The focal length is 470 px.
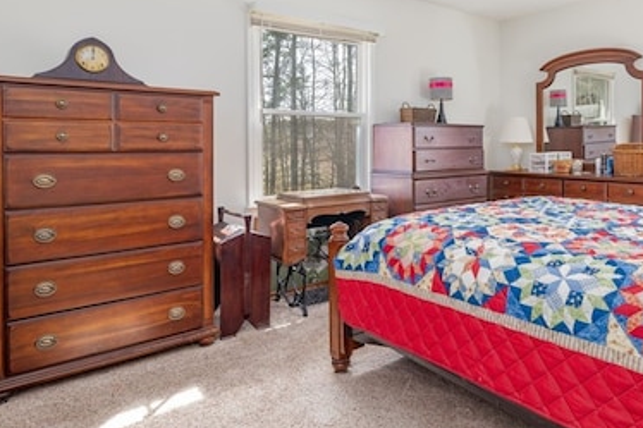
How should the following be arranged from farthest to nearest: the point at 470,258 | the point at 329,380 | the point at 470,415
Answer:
the point at 329,380 → the point at 470,415 → the point at 470,258

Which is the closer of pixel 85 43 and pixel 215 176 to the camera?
pixel 85 43

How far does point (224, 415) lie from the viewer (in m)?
2.24

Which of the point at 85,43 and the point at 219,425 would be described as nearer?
the point at 219,425

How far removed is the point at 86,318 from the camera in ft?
8.65

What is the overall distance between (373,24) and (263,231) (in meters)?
2.06

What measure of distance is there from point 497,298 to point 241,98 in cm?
261

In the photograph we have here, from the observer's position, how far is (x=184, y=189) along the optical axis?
110 inches

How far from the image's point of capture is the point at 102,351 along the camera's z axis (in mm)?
2698

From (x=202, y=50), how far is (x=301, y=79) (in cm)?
81

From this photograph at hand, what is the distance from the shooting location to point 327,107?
4.02 meters

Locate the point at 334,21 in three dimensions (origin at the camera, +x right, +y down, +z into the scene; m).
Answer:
(0.12, -1.63, 3.87)

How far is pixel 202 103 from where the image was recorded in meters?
2.76

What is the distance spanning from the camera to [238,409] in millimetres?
2267

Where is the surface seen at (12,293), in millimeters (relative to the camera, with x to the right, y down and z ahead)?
(-1360, 334, 2472)

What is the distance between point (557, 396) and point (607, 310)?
0.33m

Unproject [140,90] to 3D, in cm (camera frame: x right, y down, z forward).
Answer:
(-92, -66, 260)

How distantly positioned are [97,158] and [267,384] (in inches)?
54.8

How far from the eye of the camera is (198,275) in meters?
2.91

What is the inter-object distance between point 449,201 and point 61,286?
9.39ft

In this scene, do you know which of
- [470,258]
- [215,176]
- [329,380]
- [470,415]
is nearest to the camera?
[470,258]

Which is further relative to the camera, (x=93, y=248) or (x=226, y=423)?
(x=93, y=248)

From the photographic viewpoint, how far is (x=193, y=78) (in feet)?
11.2
